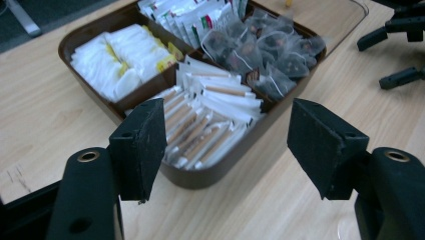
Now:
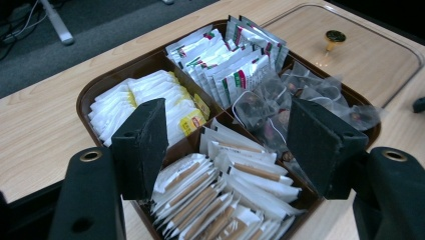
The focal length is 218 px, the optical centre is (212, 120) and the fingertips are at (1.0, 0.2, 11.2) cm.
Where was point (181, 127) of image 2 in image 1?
[157, 69]
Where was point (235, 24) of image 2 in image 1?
out of view
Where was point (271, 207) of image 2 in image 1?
[238, 115]
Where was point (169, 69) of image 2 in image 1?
[143, 23]
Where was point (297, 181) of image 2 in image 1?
[259, 95]
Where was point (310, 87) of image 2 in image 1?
[268, 26]
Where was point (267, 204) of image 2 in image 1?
[235, 113]
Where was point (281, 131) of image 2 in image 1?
[245, 59]
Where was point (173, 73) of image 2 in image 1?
[147, 27]
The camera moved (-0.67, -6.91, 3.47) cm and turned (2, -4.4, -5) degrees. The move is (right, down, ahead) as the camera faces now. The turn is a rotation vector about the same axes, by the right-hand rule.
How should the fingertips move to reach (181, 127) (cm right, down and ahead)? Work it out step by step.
Match in image 1: (157, 69)
Lens distortion: small
Without the rotation = (157, 69) rotated by (-2, 4.4, 5) degrees = (179, 74)
Disparity in y = 74 - 127 = -53 px
Pixels from centre = 74 - 120 = -46 px
Depth = (focal length * move down - pixels from centre * move ahead) / disparity = (218 * (-6.91) - (-46) * 3.47) / (-53) = (-1506.38 - (-159.62)) / (-53) = -1346.76 / (-53) = 25.4 cm
Right of the camera = (x - centre x) * depth / focal length = (181 - 212) * 25.4 / 218 = -3.6 cm
Down from the camera = (y - centre y) * depth / focal length = (127 - 120) * 25.4 / 218 = 0.8 cm
From the fingertips = (right, down, depth) - fingertips = (-3.6, 0.8, 25.4) - (1.0, 0.2, 11.2) = (-4.6, 0.6, 14.2) cm
Would the fingertips close on that exact spot? no
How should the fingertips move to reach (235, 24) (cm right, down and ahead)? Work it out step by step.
Match in image 1: out of view, so can't triangulate
Depth by eye ≈ 30.7 cm
Right of the camera = (x - centre x) * depth / focal length = (235 - 212) * 30.7 / 218 = 3.2 cm
Down from the camera = (y - centre y) * depth / focal length = (24 - 120) * 30.7 / 218 = -13.5 cm
From the fingertips = (right, down, depth) - fingertips = (3.2, -13.5, 30.7) - (1.0, 0.2, 11.2) = (2.2, -13.7, 19.5) cm
Would the fingertips close on that exact spot? no
